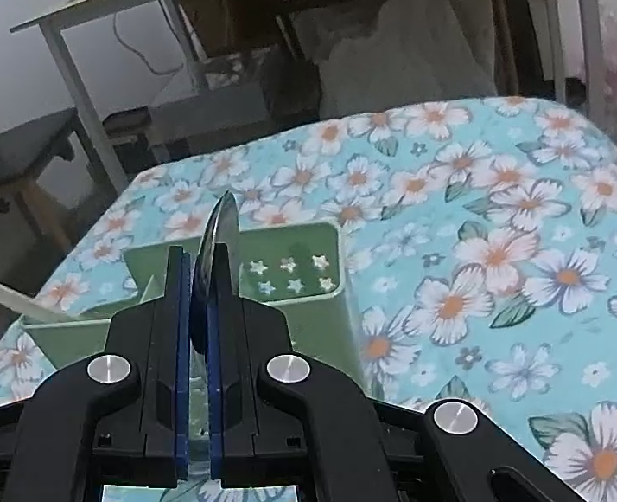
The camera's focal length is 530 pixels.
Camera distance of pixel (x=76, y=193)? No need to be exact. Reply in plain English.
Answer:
That's 180 cm.
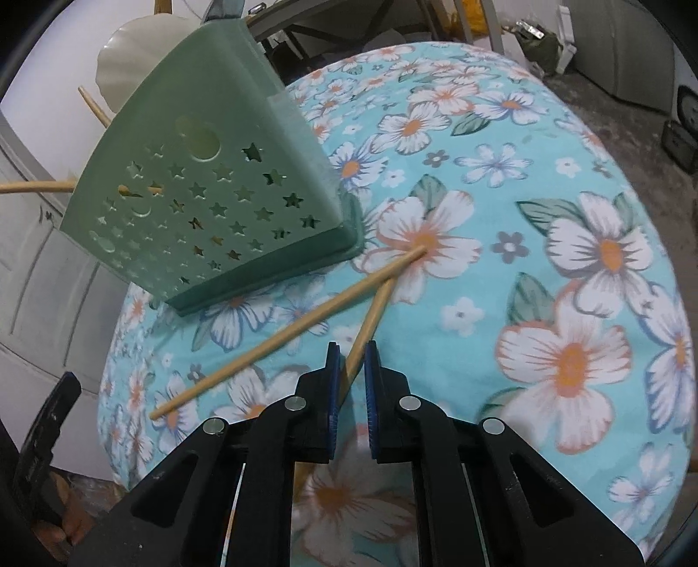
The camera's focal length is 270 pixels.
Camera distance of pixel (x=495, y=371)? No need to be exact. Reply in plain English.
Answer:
That's 9 cm.
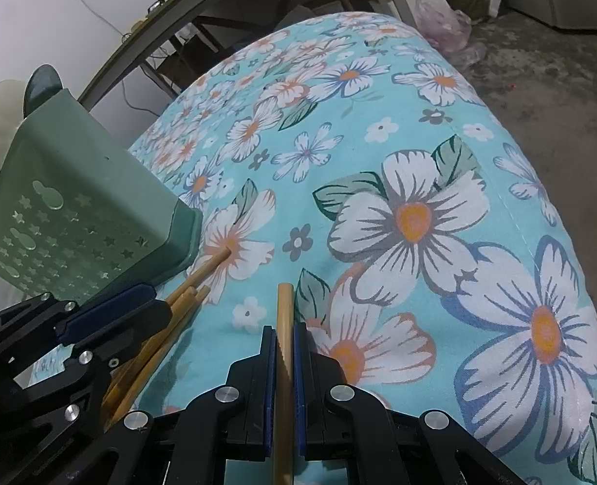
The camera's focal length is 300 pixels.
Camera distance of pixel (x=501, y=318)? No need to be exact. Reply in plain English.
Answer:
That's 8 cm.
